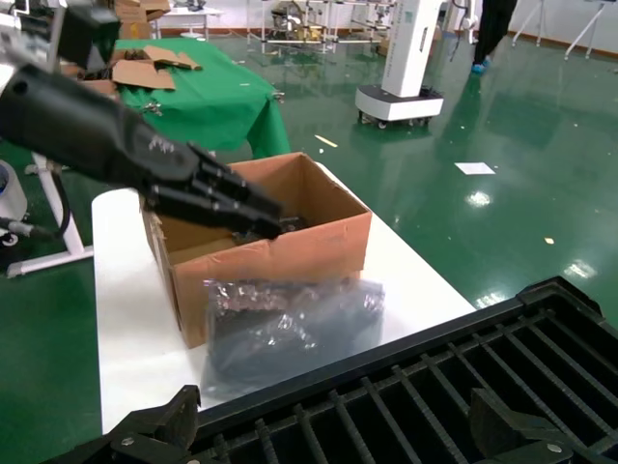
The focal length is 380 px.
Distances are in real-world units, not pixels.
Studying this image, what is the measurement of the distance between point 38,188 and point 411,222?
7.077ft

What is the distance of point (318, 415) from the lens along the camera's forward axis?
368 mm

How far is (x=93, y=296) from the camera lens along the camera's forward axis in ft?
5.075

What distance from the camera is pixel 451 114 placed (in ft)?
12.467

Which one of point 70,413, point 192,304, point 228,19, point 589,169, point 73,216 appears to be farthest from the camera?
point 228,19

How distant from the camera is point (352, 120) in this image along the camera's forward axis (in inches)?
135.75

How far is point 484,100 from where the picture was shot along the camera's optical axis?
4.296m

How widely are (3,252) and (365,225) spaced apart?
6.139 ft

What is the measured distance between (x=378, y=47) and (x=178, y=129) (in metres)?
5.373

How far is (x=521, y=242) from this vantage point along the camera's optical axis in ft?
6.871

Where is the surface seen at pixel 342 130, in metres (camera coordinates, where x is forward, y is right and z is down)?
(3.229, 0.267, -0.890)

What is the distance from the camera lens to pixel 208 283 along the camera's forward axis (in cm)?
48.2

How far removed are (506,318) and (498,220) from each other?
1.991 m

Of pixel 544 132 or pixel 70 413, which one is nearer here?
pixel 70 413

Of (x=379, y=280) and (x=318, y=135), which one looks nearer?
(x=379, y=280)

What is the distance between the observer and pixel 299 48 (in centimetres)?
581.0

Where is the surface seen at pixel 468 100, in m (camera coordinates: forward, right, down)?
(4.252, 1.785, -1.519)

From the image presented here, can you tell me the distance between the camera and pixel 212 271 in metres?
0.494

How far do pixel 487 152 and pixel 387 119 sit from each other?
85.6cm

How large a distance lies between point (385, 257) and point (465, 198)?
74.42 inches

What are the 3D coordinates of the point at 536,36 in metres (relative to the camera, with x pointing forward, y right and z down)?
(6.797, 4.097, -3.601)

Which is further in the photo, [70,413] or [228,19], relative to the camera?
[228,19]

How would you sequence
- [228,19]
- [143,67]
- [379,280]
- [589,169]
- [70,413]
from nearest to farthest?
[379,280] < [70,413] < [143,67] < [589,169] < [228,19]
